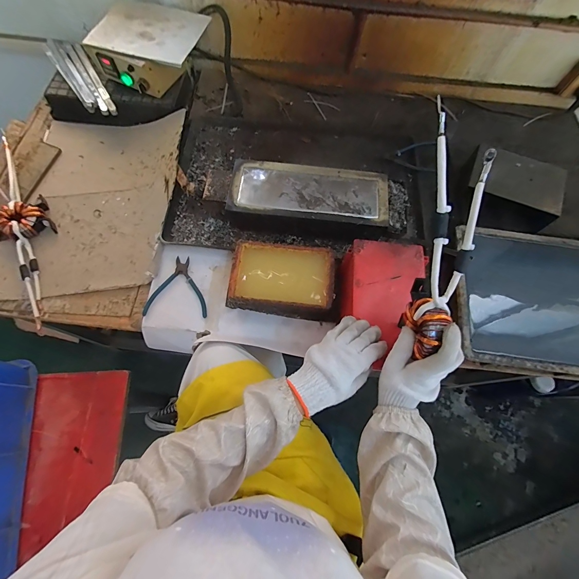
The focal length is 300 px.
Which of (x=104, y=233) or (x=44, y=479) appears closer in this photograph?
(x=44, y=479)

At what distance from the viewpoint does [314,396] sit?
1.360 feet

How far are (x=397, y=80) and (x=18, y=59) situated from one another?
1266 millimetres

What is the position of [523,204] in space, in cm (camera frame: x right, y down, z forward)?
(54.6, -19.8, 70.4)

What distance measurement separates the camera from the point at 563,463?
128.8 cm

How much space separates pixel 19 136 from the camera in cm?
79.8

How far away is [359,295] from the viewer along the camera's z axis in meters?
0.532

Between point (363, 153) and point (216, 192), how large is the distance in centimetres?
41.8

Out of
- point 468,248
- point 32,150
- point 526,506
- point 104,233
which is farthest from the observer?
point 526,506

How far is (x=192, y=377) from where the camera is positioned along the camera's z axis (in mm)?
546

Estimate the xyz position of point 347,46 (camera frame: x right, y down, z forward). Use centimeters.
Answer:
(16.3, -67.9, 84.2)

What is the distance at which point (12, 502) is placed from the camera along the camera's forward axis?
53.7 centimetres

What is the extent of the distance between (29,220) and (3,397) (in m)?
0.387

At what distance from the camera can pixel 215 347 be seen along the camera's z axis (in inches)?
21.89

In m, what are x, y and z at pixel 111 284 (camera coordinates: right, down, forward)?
(-0.399, -0.011, 0.676)

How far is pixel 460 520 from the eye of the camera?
1234 mm

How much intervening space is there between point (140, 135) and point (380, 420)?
895 mm

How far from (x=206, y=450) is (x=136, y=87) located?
875 millimetres

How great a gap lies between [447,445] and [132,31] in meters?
1.775

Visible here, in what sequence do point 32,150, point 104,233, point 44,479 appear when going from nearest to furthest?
point 44,479
point 104,233
point 32,150

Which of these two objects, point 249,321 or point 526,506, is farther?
point 526,506

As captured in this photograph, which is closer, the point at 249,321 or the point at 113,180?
the point at 249,321

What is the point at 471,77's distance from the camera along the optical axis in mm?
895
